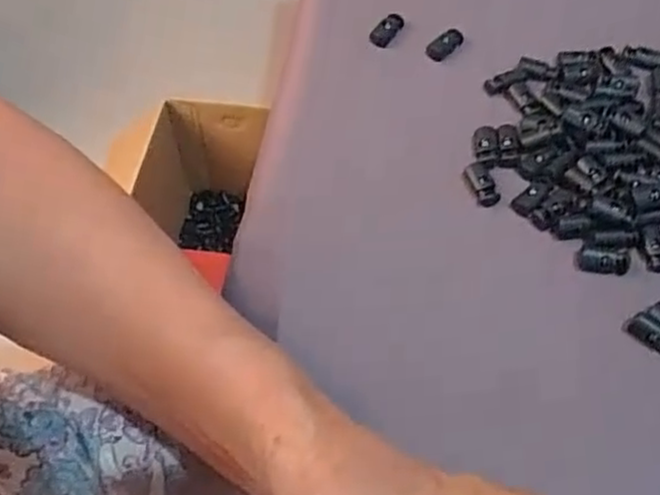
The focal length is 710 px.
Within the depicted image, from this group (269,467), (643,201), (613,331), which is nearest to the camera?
(269,467)

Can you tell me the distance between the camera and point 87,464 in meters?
0.303

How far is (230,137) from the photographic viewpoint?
2.884 feet

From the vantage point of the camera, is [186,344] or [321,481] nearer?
[321,481]

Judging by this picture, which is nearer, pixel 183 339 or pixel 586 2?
pixel 183 339

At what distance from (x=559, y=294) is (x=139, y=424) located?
250mm

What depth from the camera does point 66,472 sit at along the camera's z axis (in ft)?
0.959

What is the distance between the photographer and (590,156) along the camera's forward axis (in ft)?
1.096

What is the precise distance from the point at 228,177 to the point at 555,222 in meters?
0.679

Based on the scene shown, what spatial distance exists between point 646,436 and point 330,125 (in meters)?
0.437

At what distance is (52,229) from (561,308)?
0.296 metres

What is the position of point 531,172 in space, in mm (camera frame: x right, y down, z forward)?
(96, -36, 336)

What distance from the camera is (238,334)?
23.7 cm

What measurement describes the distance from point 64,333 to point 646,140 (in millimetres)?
273

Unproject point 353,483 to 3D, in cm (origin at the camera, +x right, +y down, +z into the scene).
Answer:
(0.7, 6.8, 20.3)

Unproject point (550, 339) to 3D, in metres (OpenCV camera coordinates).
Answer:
(0.138, 0.058, 0.443)

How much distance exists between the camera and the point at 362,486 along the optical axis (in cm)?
20.2

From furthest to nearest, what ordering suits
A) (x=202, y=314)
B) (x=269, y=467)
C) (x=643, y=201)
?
1. (x=643, y=201)
2. (x=202, y=314)
3. (x=269, y=467)

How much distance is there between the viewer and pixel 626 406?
61.6 centimetres

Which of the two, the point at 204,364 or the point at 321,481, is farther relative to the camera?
the point at 204,364

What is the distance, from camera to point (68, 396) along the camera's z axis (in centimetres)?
34.0

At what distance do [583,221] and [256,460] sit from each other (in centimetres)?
18.0

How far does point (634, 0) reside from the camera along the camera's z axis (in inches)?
25.69
